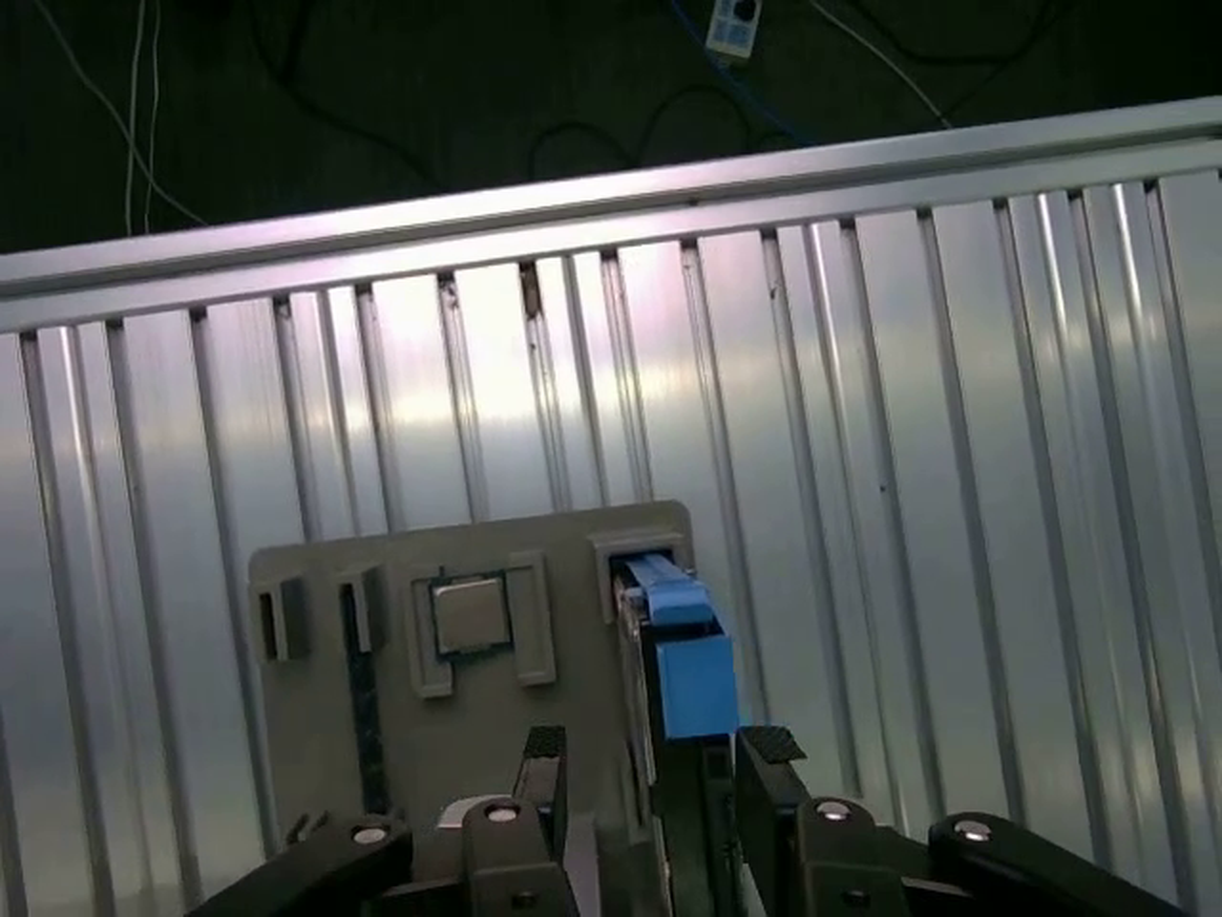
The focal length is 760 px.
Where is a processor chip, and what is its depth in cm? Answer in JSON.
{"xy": [463, 616], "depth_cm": 34.5}
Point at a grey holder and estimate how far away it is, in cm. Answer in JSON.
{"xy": [323, 726], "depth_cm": 35.1}
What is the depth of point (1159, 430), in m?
0.38
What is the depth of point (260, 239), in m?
0.36
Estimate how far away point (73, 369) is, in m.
0.36
